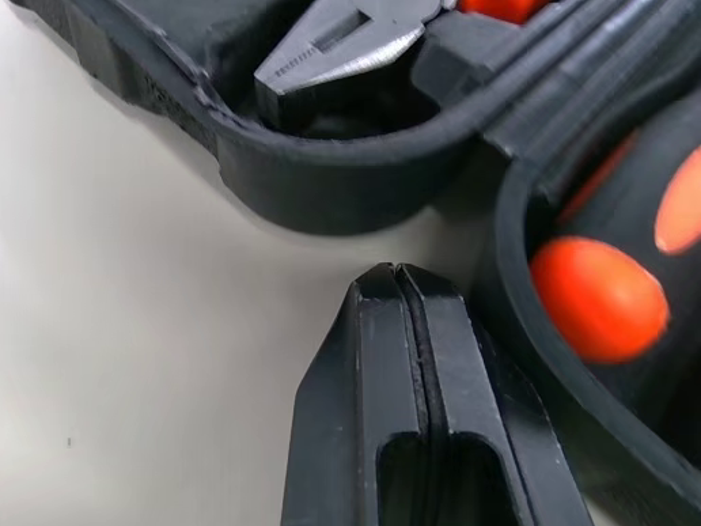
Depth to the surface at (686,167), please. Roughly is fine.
9cm, roughly.
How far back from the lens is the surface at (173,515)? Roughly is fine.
8cm or so.
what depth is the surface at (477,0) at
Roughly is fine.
Close to 10cm.
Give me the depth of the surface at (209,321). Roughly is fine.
10cm from the camera.
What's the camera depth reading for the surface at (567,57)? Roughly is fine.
I'd estimate 9cm.
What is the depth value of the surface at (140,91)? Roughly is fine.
About 10cm.
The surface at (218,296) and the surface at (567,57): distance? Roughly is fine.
Roughly 7cm.
